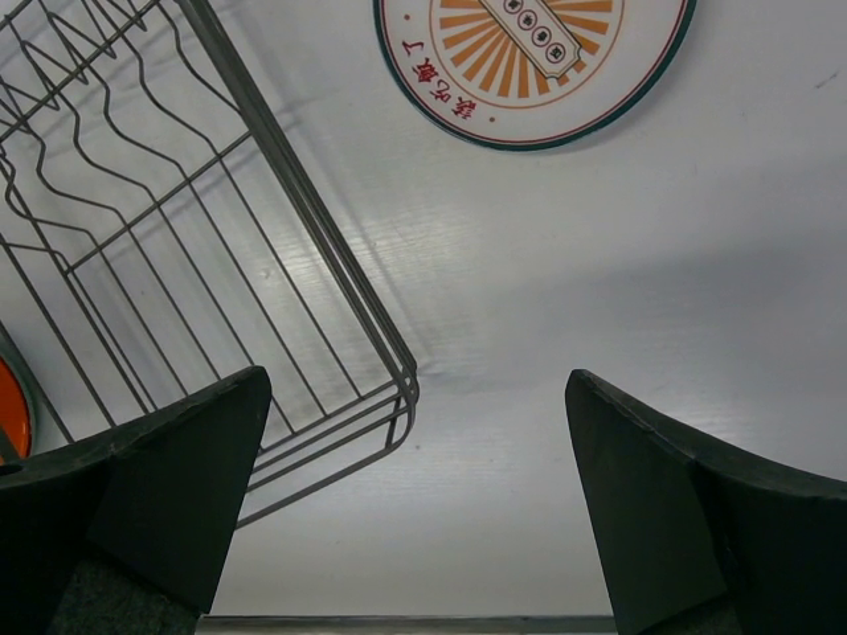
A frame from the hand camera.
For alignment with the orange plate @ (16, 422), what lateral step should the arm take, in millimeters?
343 millimeters left
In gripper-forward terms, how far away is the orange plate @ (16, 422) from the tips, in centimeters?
12.2 centimeters
